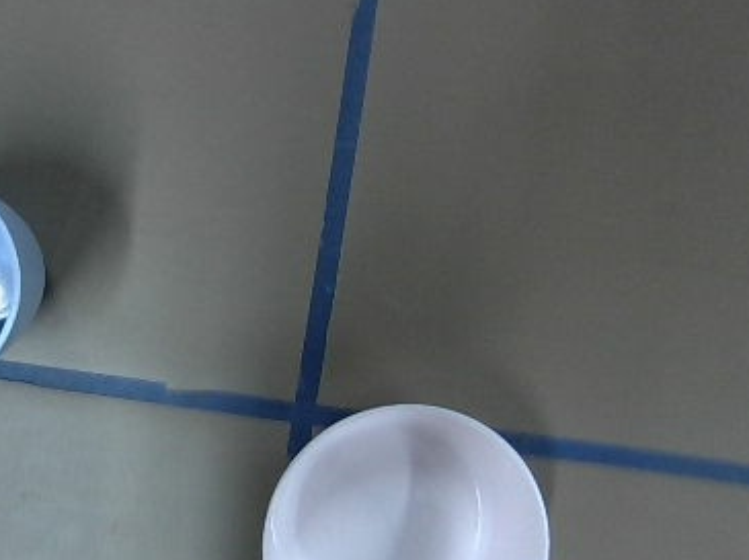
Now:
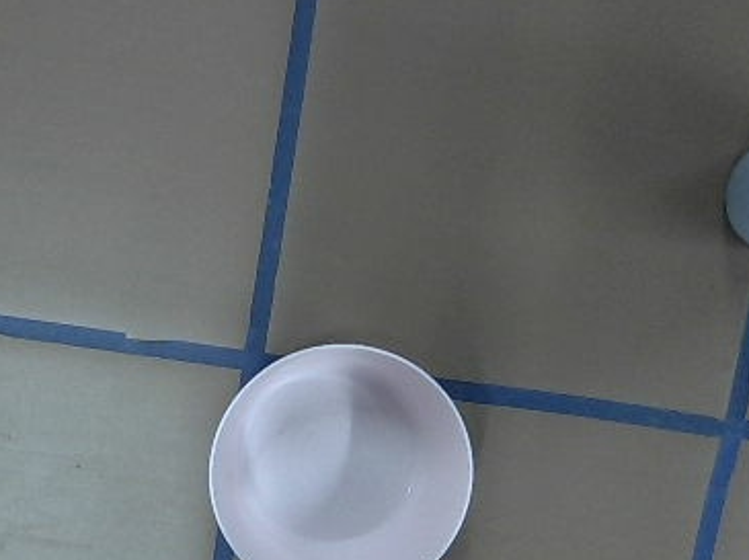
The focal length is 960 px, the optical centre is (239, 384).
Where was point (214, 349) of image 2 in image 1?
[262, 401]
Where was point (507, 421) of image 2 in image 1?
[577, 475]
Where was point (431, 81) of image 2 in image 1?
[499, 113]
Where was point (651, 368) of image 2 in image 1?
[731, 421]
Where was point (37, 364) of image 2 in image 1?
[70, 419]
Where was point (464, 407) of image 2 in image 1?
[533, 463]
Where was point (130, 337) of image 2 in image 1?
[171, 387]
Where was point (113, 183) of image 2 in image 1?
[153, 224]
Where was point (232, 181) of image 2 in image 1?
[283, 221]
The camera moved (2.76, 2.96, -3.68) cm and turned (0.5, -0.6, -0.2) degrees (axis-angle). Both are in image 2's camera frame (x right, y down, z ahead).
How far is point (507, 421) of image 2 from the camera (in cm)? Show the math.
Match in image 1: (577, 475)
Lens distortion: small
Corrected for the turn = (577, 475) rotated by (-0.5, 0.6, 0.2) degrees = (588, 485)
Shift in x = 588 - 507 = 81 px
Pixels from centre = 588 - 239 = 349 px
Depth = (focal length * move right - pixels from centre * move ahead) / shift = (960 * 2.76 - 349 * (-3.68)) / 81 = (2649.6 - (-1284.32)) / 81 = 3933.92 / 81 = 48.6 cm
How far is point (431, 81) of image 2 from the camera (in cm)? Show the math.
Match in image 1: (499, 113)
Lens distortion: small
Corrected for the turn = (499, 113) rotated by (-0.5, 0.6, 0.2) degrees = (510, 122)
Shift in x = 510 - 431 = 79 px
Pixels from centre = 510 - 239 = 271 px
Depth = (focal length * move right - pixels from centre * move ahead) / shift = (960 * 2.76 - 271 * (-3.68)) / 79 = (2649.6 - (-997.28)) / 79 = 3646.88 / 79 = 46.2 cm
